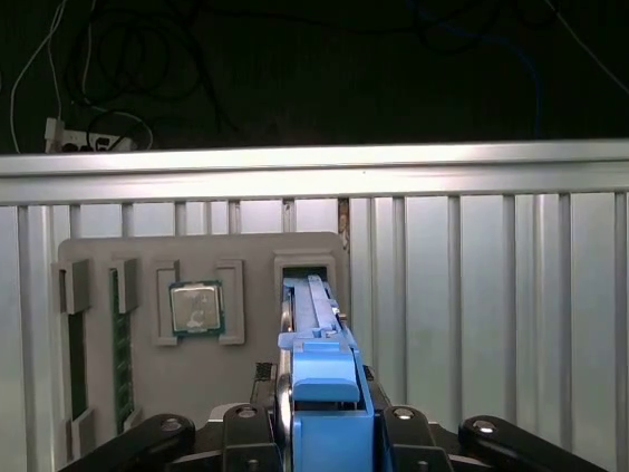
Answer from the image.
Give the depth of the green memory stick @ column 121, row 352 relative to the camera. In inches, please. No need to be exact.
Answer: It's roughly 12 in from the lens.
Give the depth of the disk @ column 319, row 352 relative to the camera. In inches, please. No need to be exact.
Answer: It's roughly 5 in from the lens.
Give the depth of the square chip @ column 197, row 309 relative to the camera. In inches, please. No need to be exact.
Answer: It's roughly 12 in from the lens.
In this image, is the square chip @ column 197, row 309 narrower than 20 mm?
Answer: nope
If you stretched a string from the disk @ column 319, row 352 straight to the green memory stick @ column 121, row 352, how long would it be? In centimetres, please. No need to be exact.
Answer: approx 22 cm
